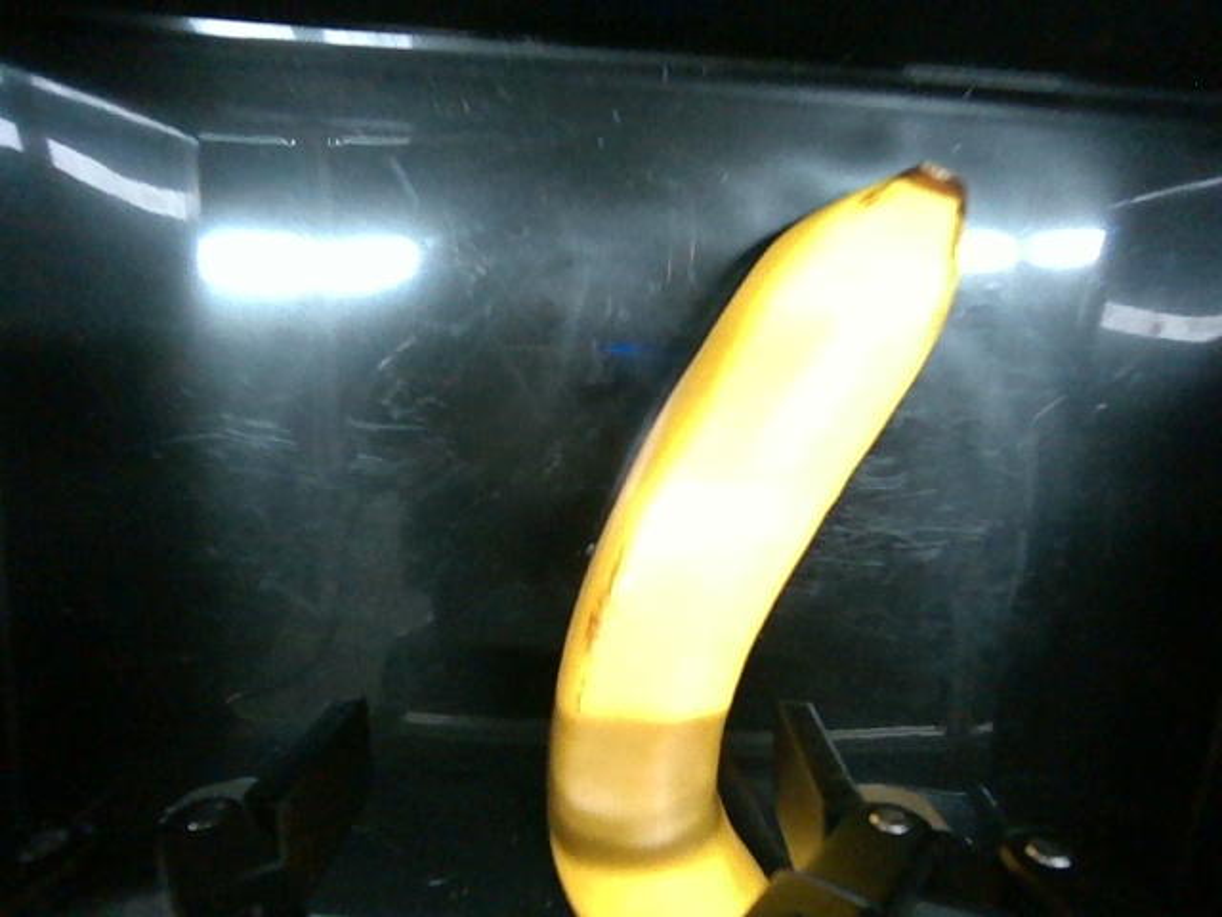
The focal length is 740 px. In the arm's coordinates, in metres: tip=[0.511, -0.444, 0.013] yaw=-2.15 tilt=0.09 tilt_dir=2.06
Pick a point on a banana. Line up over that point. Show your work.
Banana: pixel (825, 335)
Going straight down, the gripper lands at: (570, 746)
Offset right in the image ~ 0.049 m
Offset up in the image ~ 0.088 m
Image right, in the arm's axes = (cos(yaw), sin(yaw)) = (cos(-2.15), sin(-2.15)) = (-0.547, -0.837)
Image up, in the arm's axes = (-sin(yaw), cos(yaw)) = (0.837, -0.547)
Move = offset right * image right + offset up * image up = 0.049 * (-0.547, -0.837) + 0.088 * (0.837, -0.547) = (0.047, -0.089) m
Goal = tip + move = (0.511, -0.444) + (0.047, -0.089) = (0.558, -0.533) m
Distance to move = sqrt(0.047**2 + (-0.089)**2) = 0.101 m
Lined up already (within 0.02 m)? 0.101 >= 0.02, so no
